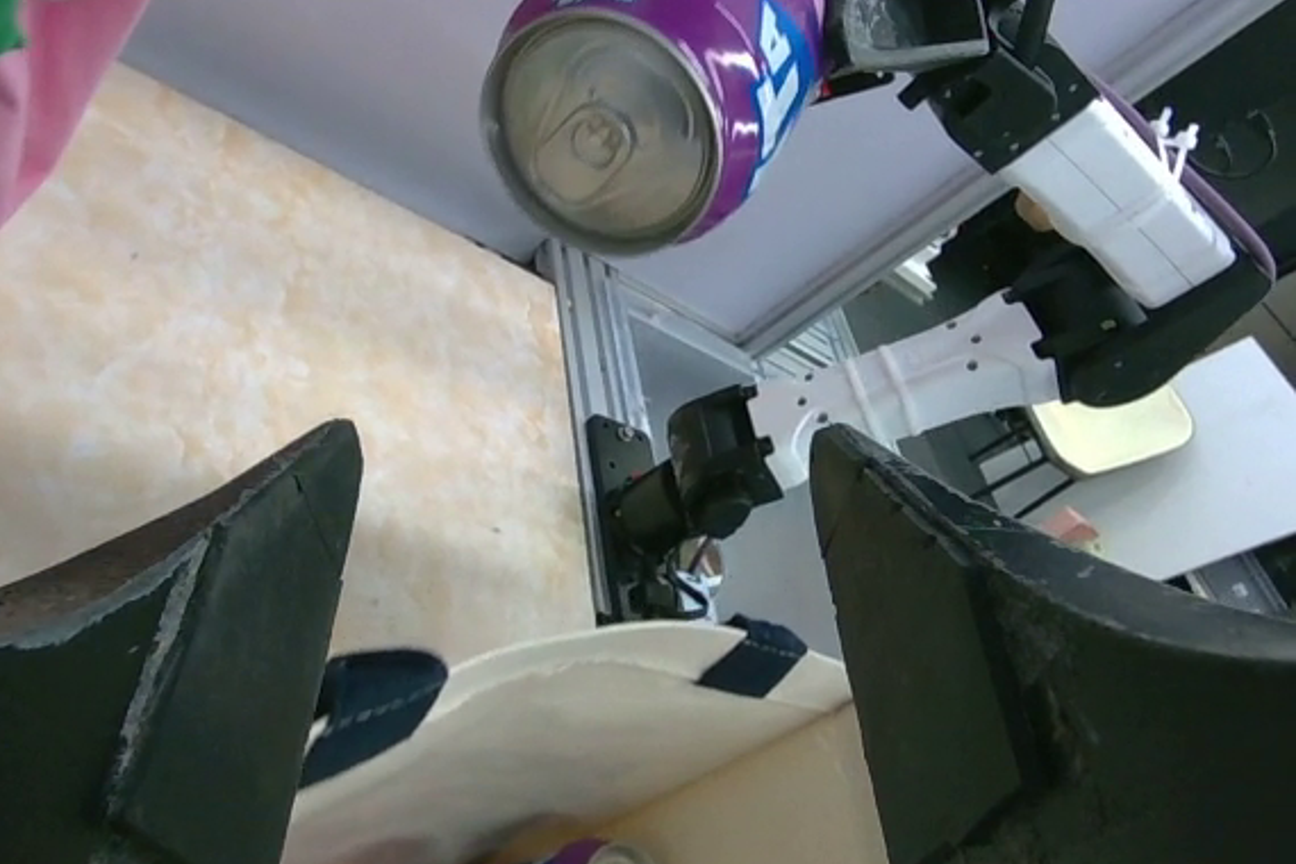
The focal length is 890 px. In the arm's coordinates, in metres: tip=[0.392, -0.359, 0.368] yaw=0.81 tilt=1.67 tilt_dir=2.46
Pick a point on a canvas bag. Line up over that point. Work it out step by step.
Canvas bag: at (701, 744)
Where the gripper would land: below the picture
Error right in the picture ≈ 0.197 m
Error up in the picture ≈ 0.062 m
Picture right, in the arm's axes = (cos(yaw), sin(yaw)) = (cos(0.81), sin(0.81)) = (0.689, 0.724)
Picture up, in the arm's axes = (-sin(yaw), cos(yaw)) = (-0.724, 0.689)
Move = error right · picture right + error up · picture up = 0.197 · (0.689, 0.724) + 0.062 · (-0.724, 0.689) = (0.091, 0.185) m
New position = tip + move = (0.392, -0.359) + (0.091, 0.185) = (0.483, -0.174) m
Distance to move = √(0.091² + 0.185²) = 0.206 m
Lined up to begin with (within 0.02 m)? 0.206 ≥ 0.02, so no
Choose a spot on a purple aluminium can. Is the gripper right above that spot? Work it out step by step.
Purple aluminium can: at (655, 69)
Where the gripper would land: below the picture
Error right in the picture ≈ -0.010 m
Error up in the picture ≈ 0.066 m
Picture right, in the arm's axes = (cos(yaw), sin(yaw)) = (cos(0.81), sin(0.81)) = (0.689, 0.724)
Picture up, in the arm's axes = (-sin(yaw), cos(yaw)) = (-0.724, 0.689)
Move = error right · picture right + error up · picture up = -0.010 · (0.689, 0.724) + 0.066 · (-0.724, 0.689) = (-0.055, 0.038) m
New position = tip + move = (0.392, -0.359) + (-0.055, 0.038) = (0.337, -0.321) m
Distance to move = √((-0.055)² + 0.038²) = 0.067 m
Lined up (within 0.02 m)? 0.067 ≥ 0.02, so no
